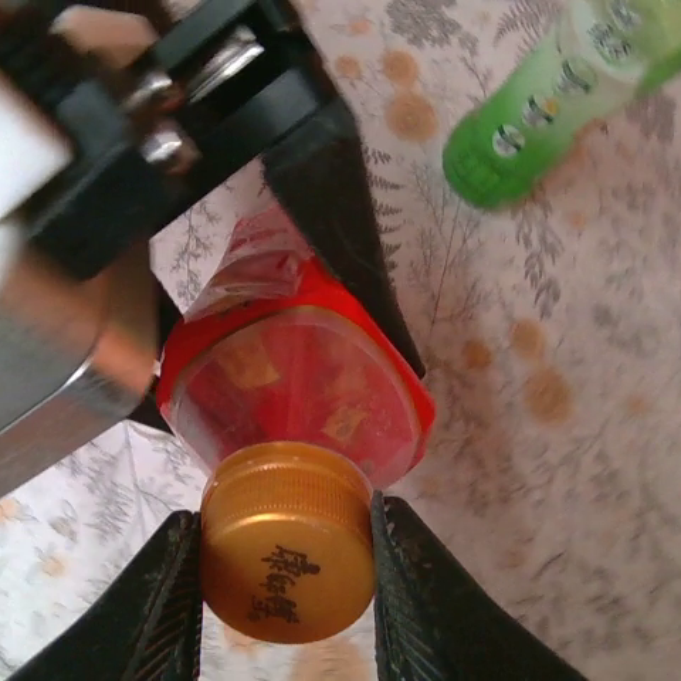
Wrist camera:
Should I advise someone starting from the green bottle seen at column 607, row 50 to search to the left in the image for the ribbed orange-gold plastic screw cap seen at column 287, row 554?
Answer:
Yes.
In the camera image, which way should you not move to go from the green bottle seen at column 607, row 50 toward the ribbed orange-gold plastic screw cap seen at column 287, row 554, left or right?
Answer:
Right.
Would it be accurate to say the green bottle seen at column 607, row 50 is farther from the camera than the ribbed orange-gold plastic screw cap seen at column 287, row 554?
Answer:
Yes.
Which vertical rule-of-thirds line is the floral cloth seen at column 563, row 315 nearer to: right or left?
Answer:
Right.
